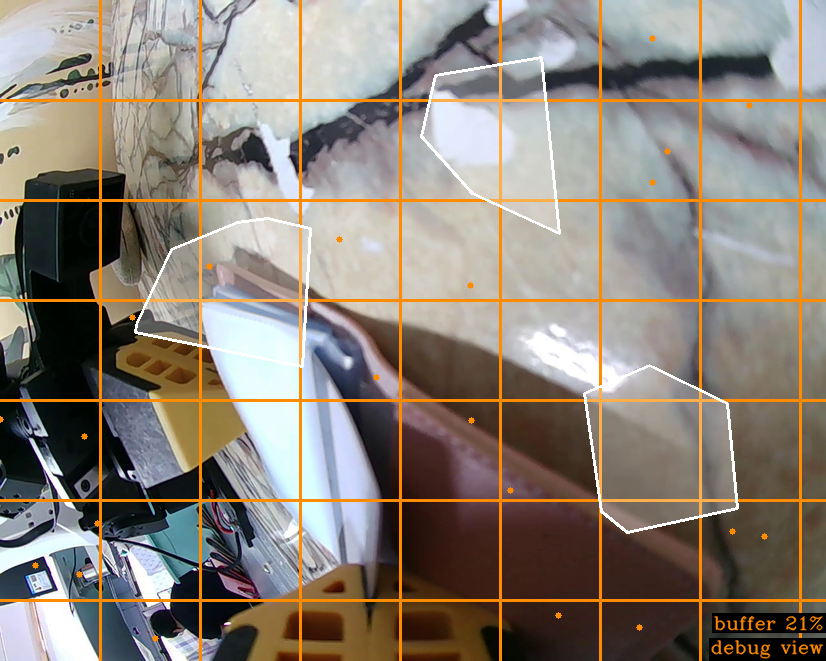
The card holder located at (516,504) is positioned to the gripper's right.
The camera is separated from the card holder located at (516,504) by 59 millimeters.
